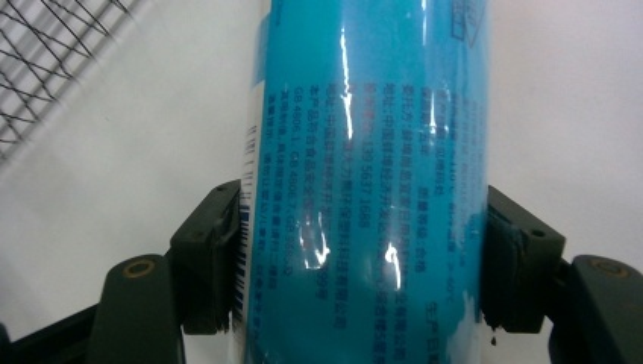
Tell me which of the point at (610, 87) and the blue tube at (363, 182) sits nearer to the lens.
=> The blue tube at (363, 182).
